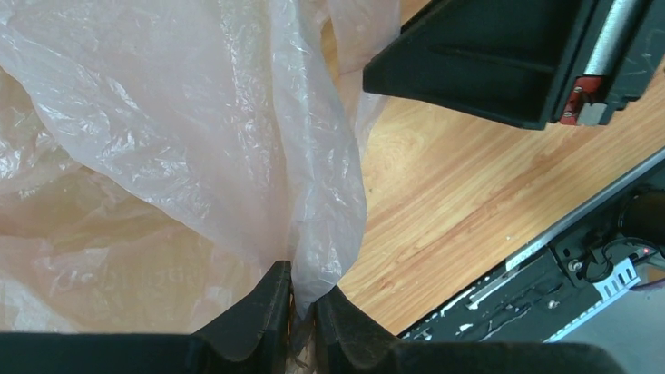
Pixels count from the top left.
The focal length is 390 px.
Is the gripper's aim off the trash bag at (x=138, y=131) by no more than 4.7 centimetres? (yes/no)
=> no
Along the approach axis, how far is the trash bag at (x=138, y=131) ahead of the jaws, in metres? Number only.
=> 0.083
